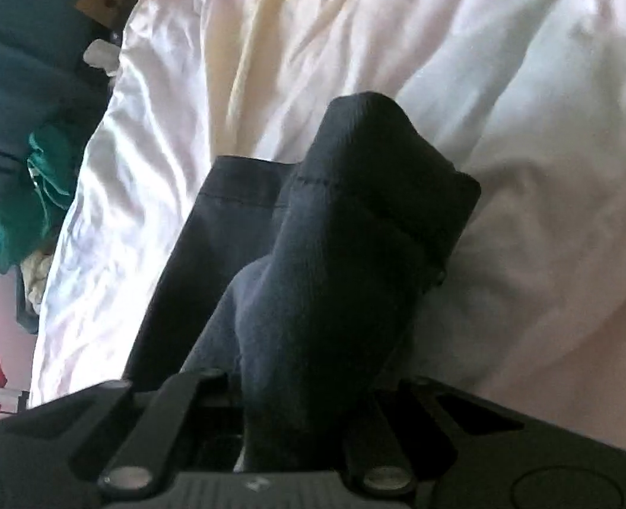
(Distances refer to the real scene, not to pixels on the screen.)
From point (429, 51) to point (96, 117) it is one hundred seven centimetres.
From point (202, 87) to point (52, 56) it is one hundred thirty-six centimetres.
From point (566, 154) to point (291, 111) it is seventeen centimetres.
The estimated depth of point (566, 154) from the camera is fourteen centimetres.
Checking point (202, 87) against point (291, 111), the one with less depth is point (291, 111).
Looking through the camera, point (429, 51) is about nineteen centimetres away.
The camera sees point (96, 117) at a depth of one hundred two centimetres.
